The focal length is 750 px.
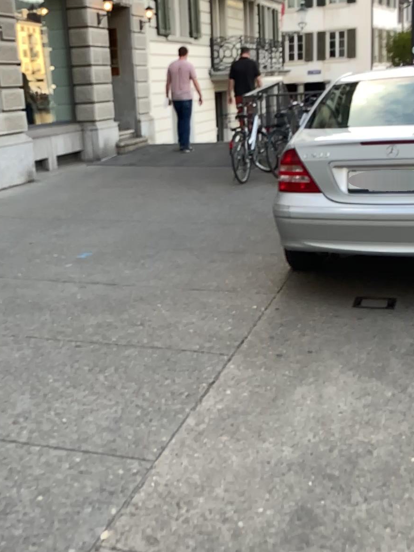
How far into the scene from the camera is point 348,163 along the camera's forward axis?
4.43 m

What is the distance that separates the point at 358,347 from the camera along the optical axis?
3973 mm

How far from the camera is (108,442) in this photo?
300 cm

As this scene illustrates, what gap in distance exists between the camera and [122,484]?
8.83ft

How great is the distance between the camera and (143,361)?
12.6 ft

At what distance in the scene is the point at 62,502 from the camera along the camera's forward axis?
2.59 metres

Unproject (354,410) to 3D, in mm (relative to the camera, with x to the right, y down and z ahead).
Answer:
(627, 569, 3227)

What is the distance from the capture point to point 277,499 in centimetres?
258

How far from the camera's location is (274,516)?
8.14ft

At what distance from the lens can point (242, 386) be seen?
352 cm
